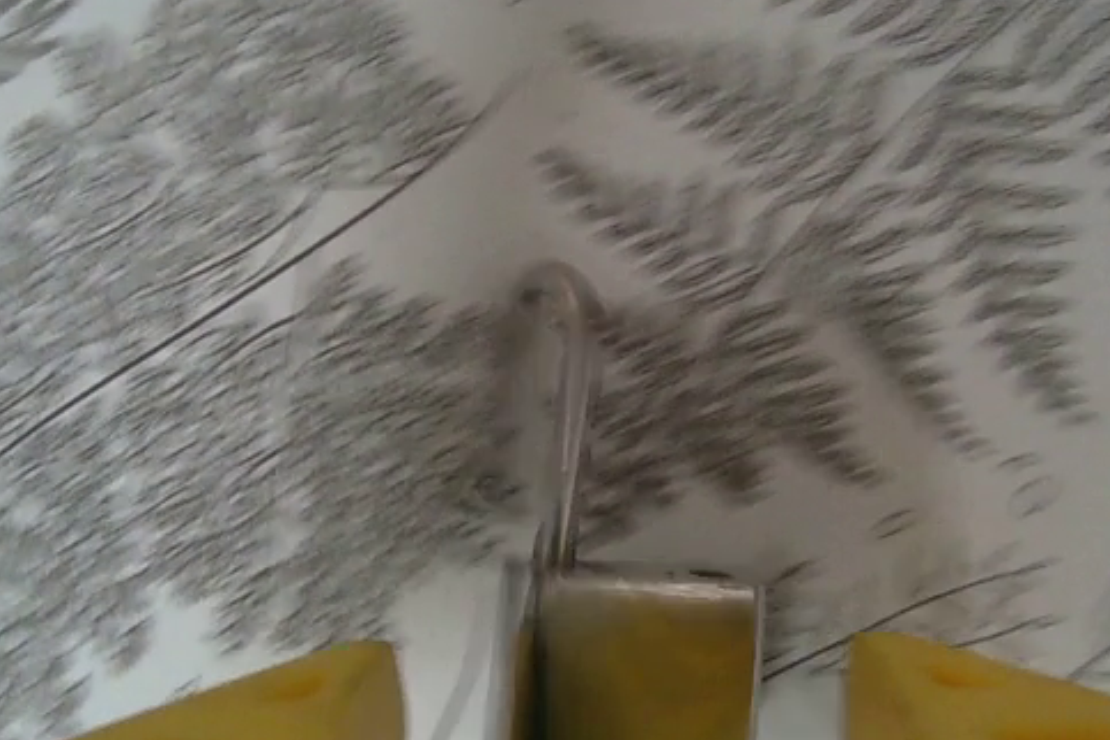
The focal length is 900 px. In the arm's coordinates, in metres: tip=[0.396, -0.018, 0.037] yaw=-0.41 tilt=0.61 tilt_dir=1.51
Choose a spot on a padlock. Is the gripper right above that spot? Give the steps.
Padlock: at (630, 695)
Spot straight below the gripper: (635, 667)
Gap right in the image ≈ -0.001 m
Gap up in the image ≈ -0.004 m
Image right, in the arm's axes = (cos(yaw), sin(yaw)) = (cos(-0.41), sin(-0.41)) = (0.917, -0.399)
Image up, in the arm's axes = (-sin(yaw), cos(yaw)) = (0.399, 0.917)
Move = gap right * image right + gap up * image up = -0.001 * (0.917, -0.399) + (-0.004) * (0.399, 0.917) = (-0.003, -0.003) m
Target = tip + move = (0.396, -0.018) + (-0.003, -0.003) = (0.393, -0.021) m
Length of the move = sqrt((-0.003)^2 + (-0.003)^2) = 0.004 m
Lined up (within 0.02 m)? 0.004 < 0.02, so yes
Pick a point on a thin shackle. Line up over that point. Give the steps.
Thin shackle: at (561, 407)
Spot straight below the gripper: (635, 667)
Gap right in the image ≈ -0.013 m
Gap up in the image ≈ 0.029 m
Image right, in the arm's axes = (cos(yaw), sin(yaw)) = (cos(-0.41), sin(-0.41)) = (0.917, -0.399)
Image up, in the arm's axes = (-sin(yaw), cos(yaw)) = (0.399, 0.917)
Move = gap right * image right + gap up * image up = -0.013 * (0.917, -0.399) + 0.029 * (0.399, 0.917) = (0.000, 0.032) m
Target = tip + move = (0.396, -0.018) + (0.000, 0.032) = (0.396, 0.014) m
Length of the move = sqrt(0.000^2 + 0.032^2) = 0.032 m
Lined up before the move (within 0.02 m)? 0.032 >= 0.02, so no
